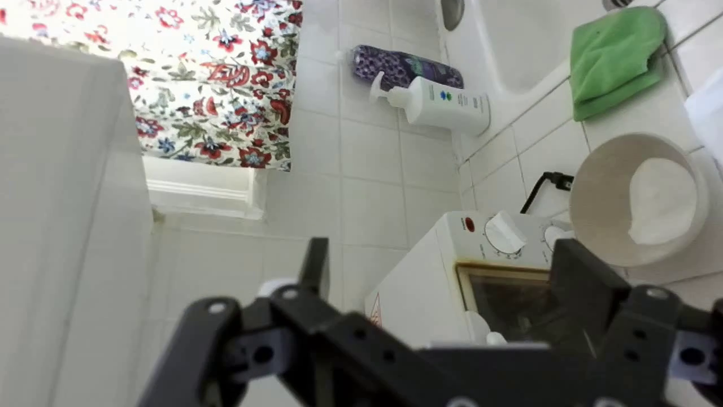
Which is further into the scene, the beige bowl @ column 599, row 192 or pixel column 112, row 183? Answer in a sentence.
Between the beige bowl @ column 599, row 192 and pixel column 112, row 183, the more distant from the lens is the beige bowl @ column 599, row 192.
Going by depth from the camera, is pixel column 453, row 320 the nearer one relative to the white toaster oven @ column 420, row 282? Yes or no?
Yes
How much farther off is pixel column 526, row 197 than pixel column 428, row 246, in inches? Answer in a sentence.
The camera's distance to pixel column 526, row 197 is greater than its distance to pixel column 428, row 246 by 6.3 in.
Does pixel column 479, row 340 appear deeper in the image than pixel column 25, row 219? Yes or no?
Yes
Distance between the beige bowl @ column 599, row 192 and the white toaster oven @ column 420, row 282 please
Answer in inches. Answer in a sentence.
The direct distance between the beige bowl @ column 599, row 192 and the white toaster oven @ column 420, row 282 works out to 8.2 in.
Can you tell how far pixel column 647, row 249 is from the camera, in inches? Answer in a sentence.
Pixel column 647, row 249 has a depth from the camera of 15.3 in.
